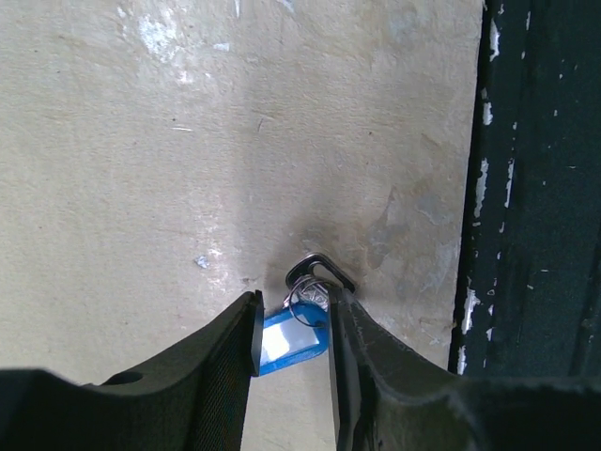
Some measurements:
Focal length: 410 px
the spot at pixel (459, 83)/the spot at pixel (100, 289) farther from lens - the spot at pixel (100, 289)
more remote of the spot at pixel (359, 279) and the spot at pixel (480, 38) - the spot at pixel (359, 279)
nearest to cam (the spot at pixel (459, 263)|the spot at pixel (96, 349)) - the spot at pixel (459, 263)
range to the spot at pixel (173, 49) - 14 centimetres
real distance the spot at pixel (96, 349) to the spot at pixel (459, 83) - 18 centimetres
